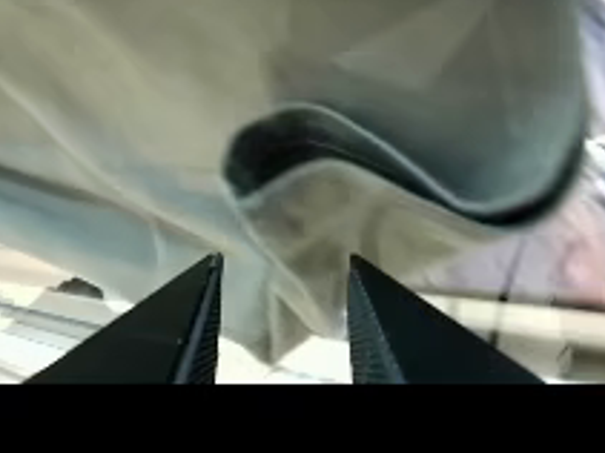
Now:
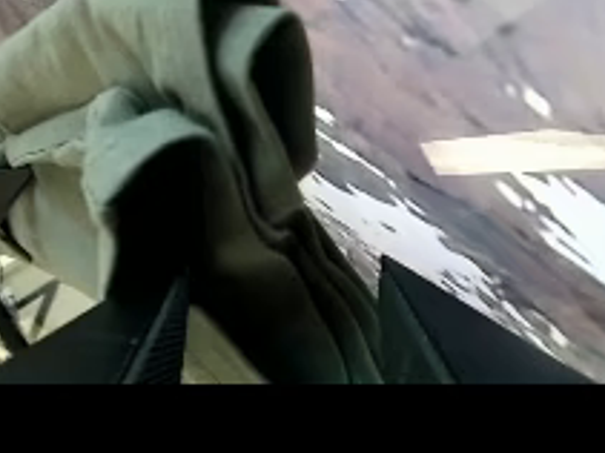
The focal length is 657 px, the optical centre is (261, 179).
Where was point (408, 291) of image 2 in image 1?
on the gripper
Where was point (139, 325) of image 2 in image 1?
on the gripper
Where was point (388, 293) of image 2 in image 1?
on the gripper
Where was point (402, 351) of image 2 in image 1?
on the gripper
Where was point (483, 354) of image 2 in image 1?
on the gripper
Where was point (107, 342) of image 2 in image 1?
on the gripper
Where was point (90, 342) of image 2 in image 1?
on the gripper
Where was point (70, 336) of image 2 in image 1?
on the gripper
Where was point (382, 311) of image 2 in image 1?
on the gripper
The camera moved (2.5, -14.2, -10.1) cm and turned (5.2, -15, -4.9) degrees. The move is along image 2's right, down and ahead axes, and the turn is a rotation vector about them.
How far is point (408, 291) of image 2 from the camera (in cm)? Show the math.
Match in image 1: it moves with the camera, so can't triangulate
Depth by eye ≈ 14.3 cm
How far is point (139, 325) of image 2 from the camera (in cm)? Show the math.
Match in image 1: it moves with the camera, so can't triangulate
Depth by eye ≈ 12.4 cm
